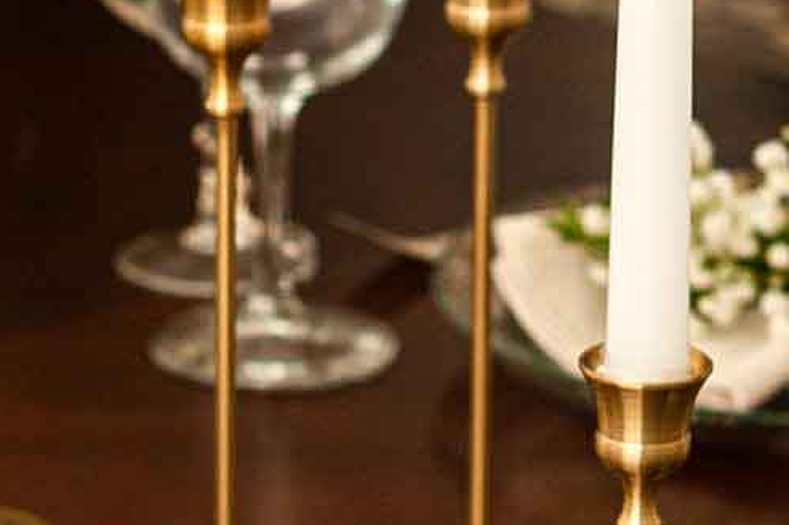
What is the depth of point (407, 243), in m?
2.618
